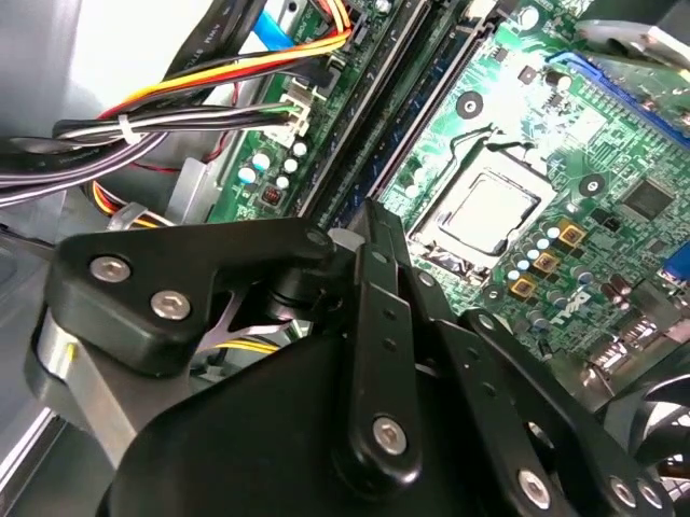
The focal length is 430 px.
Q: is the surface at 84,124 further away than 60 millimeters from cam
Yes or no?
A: Yes.
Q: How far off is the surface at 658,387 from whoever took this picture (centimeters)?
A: 19.8 centimeters, roughly.
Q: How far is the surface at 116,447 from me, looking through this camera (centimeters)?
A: Roughly 6.6 centimeters from the viewpoint.
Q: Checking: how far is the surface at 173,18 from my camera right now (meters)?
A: 0.183 meters, roughly.
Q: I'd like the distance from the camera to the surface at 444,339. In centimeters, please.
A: The depth is 9.8 centimeters.
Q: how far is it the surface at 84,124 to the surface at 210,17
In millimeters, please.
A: It's about 54 millimeters.
